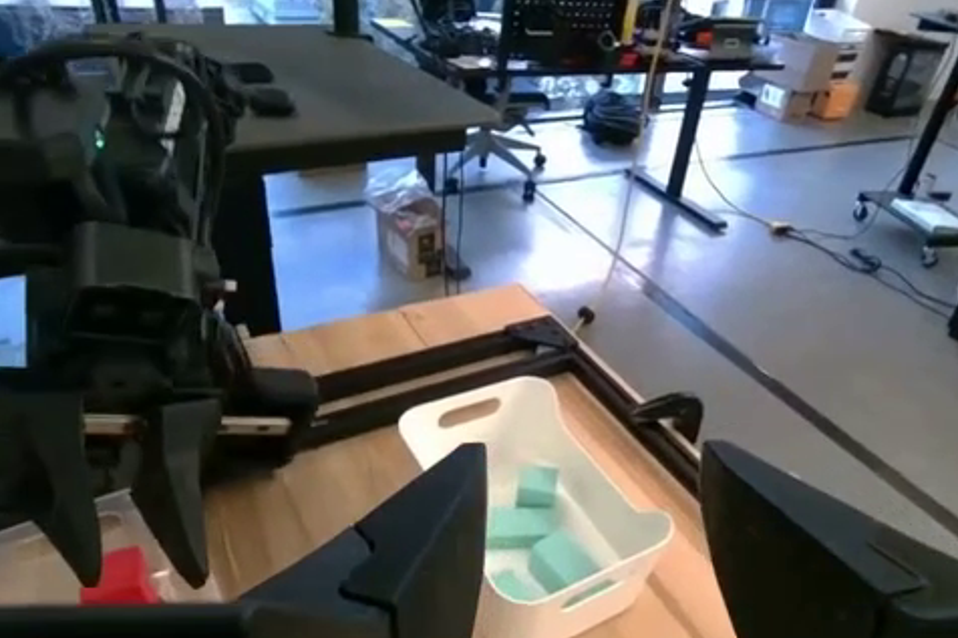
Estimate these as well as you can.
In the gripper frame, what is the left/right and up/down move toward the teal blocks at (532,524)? left by 1.8 centimetres / down by 25.4 centimetres
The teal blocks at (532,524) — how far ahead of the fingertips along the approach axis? 34.7 centimetres
